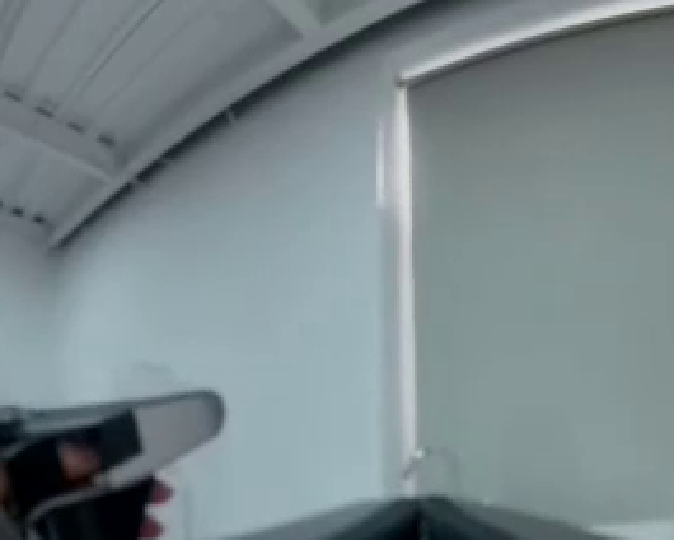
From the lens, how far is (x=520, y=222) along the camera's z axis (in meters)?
1.168

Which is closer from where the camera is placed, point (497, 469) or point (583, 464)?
point (583, 464)

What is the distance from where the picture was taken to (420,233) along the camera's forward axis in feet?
4.600

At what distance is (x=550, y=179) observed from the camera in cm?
114.1

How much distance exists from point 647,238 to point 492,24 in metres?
1.051

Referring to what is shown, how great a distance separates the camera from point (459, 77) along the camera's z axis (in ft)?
4.969

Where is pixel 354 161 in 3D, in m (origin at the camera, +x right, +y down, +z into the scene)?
(0.062, -0.418, 1.483)

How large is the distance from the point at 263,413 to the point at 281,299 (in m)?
0.438

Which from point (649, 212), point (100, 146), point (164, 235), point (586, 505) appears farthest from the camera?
point (100, 146)

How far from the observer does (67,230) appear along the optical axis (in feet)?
11.888

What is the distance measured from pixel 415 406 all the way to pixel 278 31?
1.845 meters

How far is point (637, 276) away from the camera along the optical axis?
2.920 ft

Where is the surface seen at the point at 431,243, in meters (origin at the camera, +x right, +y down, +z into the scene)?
(0.335, -0.100, 1.358)

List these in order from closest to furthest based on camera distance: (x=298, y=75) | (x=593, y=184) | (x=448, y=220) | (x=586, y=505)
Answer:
(x=586, y=505)
(x=593, y=184)
(x=448, y=220)
(x=298, y=75)

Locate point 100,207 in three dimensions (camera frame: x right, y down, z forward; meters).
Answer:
(-2.211, -0.605, 3.461)

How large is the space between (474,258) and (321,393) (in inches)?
27.03

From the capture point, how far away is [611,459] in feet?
2.586

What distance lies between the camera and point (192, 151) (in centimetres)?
244.8

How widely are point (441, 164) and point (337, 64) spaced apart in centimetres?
78.6

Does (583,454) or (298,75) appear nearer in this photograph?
(583,454)

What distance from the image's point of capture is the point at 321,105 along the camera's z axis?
1.742 meters

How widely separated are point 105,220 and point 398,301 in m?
2.997
